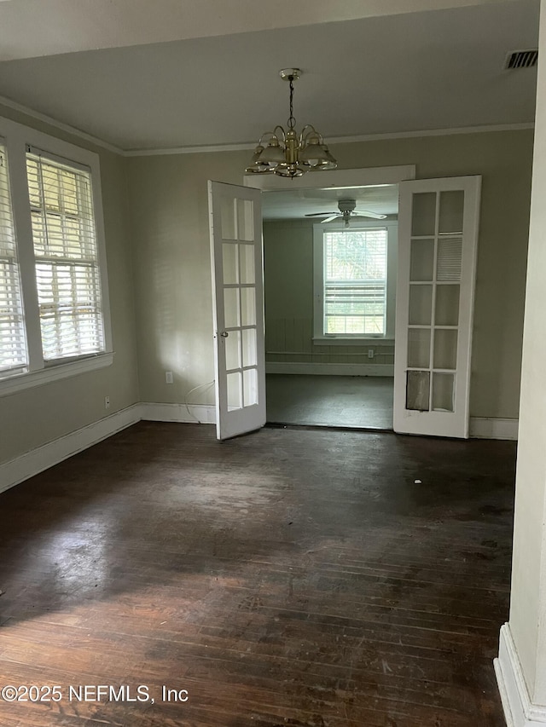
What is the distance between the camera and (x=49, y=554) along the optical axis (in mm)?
2623

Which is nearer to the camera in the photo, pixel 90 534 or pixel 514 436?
pixel 90 534

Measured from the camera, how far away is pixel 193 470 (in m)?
3.75

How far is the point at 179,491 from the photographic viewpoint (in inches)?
133

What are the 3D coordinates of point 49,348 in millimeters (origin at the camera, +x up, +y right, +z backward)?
(117, -1703, -3820)

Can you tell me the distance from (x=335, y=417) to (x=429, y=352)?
49.5 inches

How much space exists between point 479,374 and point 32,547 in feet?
11.9

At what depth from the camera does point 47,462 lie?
3805mm

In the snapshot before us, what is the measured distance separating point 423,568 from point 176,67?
303cm

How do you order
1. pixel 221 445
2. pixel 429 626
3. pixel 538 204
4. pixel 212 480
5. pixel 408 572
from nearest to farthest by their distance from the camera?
pixel 538 204 < pixel 429 626 < pixel 408 572 < pixel 212 480 < pixel 221 445

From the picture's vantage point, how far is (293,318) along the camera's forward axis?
25.8 feet

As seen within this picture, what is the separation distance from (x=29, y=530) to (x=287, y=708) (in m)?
1.92

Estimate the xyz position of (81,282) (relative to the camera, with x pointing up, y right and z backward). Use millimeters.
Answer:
(674, -1593, -4164)

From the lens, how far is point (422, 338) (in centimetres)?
441

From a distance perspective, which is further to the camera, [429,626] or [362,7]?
[429,626]

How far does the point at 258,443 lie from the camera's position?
4.33 metres

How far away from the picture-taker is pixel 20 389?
11.4 ft

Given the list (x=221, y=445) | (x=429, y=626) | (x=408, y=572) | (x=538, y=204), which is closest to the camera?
(x=538, y=204)

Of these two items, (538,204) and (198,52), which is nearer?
(538,204)

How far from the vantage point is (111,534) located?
9.21ft

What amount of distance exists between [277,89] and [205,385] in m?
2.73

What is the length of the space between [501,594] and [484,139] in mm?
3515

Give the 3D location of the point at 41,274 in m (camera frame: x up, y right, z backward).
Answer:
(0.65, -1.71, -3.69)
